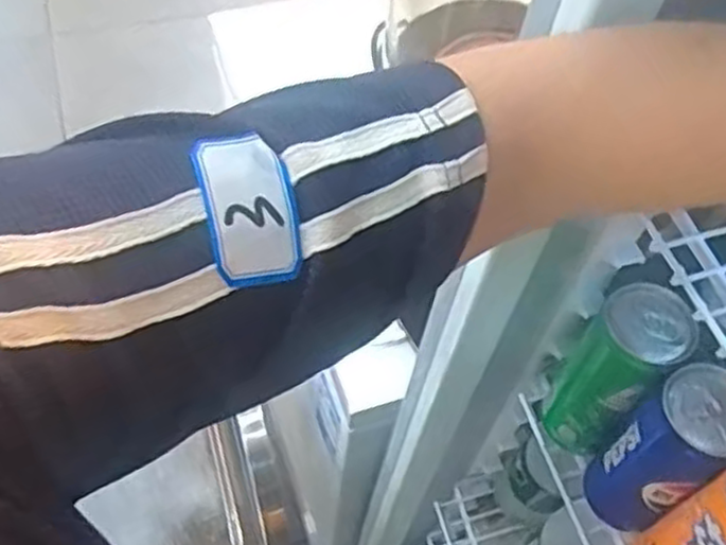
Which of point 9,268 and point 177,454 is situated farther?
point 177,454

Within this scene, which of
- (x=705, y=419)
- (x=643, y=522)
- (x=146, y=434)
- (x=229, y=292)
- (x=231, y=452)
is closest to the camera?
(x=229, y=292)

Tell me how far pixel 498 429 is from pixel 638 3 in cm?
45.9

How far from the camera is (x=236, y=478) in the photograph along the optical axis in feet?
2.690

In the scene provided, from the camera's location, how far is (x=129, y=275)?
214 mm

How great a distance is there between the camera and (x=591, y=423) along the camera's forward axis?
0.510 metres

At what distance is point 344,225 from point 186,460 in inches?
28.41

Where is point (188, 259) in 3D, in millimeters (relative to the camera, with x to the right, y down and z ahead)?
(-50, -4, 223)

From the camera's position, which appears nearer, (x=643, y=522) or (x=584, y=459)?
(x=643, y=522)

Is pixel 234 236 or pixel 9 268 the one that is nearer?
pixel 9 268

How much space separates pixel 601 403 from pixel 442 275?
0.250 meters

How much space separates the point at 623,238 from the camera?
459mm

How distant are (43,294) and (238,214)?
58 mm

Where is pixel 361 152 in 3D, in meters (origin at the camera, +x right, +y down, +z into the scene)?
(0.000, -0.038, 0.246)

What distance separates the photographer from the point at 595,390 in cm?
49.1

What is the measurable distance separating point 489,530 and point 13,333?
654 millimetres

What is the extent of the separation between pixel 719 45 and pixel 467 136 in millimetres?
93

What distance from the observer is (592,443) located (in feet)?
1.742

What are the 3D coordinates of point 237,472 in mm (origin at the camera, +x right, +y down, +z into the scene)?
(-131, 209, 823)

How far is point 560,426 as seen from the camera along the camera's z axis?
1.776ft

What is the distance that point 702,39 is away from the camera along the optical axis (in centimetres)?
26.7

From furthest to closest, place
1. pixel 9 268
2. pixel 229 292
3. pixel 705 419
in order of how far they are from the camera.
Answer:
pixel 705 419, pixel 229 292, pixel 9 268

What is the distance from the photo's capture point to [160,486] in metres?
0.890
